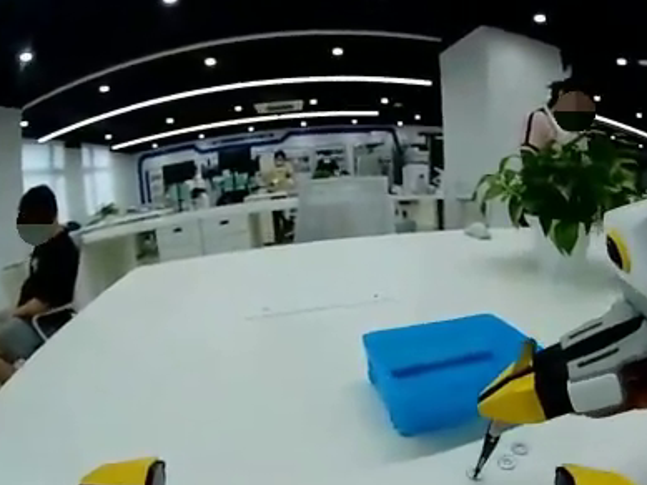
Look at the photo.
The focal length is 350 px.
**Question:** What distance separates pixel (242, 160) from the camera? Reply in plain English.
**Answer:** 16.1 ft, roughly.

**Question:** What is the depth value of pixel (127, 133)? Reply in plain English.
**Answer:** Around 15.7 ft.

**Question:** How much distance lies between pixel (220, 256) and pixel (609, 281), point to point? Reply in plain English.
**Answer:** approx 3.6 ft

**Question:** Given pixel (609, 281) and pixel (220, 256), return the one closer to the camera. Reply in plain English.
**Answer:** Pixel (609, 281), it seems.

